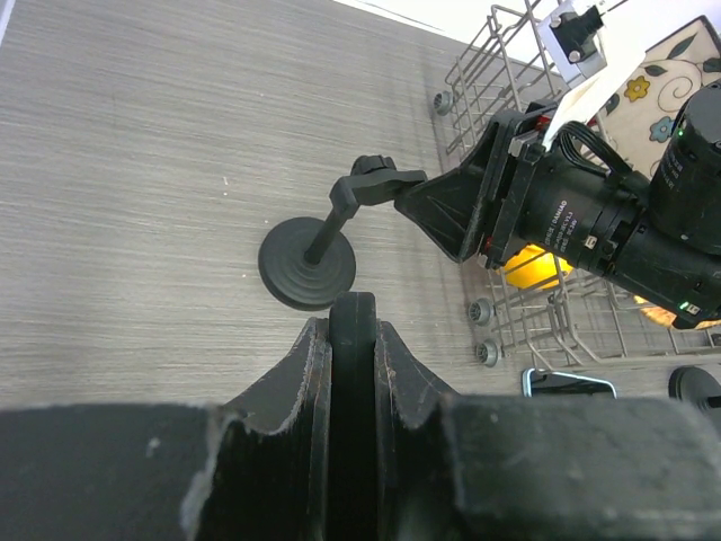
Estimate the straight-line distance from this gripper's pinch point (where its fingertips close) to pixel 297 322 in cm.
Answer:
34.1

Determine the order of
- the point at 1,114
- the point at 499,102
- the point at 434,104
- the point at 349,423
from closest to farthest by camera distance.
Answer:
the point at 349,423 → the point at 1,114 → the point at 434,104 → the point at 499,102

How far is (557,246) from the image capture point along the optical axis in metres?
0.258

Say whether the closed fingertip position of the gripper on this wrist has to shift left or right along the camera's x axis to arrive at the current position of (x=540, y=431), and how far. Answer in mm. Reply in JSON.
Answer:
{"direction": "right", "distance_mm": 17}

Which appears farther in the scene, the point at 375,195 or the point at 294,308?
the point at 294,308

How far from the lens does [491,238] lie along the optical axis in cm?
28.5

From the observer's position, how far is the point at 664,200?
19.9cm

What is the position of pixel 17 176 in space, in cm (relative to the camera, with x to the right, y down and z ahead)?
(-33.9, -9.5, 43.1)

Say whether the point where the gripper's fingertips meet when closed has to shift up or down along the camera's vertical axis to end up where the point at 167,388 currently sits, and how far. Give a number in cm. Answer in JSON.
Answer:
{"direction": "down", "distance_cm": 9.0}

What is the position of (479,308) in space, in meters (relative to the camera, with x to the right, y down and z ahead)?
(0.146, 0.044, 0.547)

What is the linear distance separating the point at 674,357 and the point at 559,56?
385mm

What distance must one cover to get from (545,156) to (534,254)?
0.907 ft

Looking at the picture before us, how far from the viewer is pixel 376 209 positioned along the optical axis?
57.6 centimetres

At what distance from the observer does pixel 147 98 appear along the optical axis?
0.515 meters

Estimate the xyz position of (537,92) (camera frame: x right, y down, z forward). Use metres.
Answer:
(0.329, -0.335, 0.818)

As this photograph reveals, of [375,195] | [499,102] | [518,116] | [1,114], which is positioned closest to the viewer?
[518,116]

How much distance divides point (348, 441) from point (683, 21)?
104.7cm

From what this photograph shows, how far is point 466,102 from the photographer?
26.94 inches

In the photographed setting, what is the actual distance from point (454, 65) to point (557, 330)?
49.7 cm

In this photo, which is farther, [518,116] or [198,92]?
[198,92]

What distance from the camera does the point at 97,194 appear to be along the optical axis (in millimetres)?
453

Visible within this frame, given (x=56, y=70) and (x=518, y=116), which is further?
(x=56, y=70)

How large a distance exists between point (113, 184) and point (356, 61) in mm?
399

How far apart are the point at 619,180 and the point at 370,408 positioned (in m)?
0.213

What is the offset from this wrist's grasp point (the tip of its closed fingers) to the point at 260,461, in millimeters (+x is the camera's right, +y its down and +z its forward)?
(-7, 2, -102)

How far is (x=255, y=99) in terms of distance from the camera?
1.881 ft

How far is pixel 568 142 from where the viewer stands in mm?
256
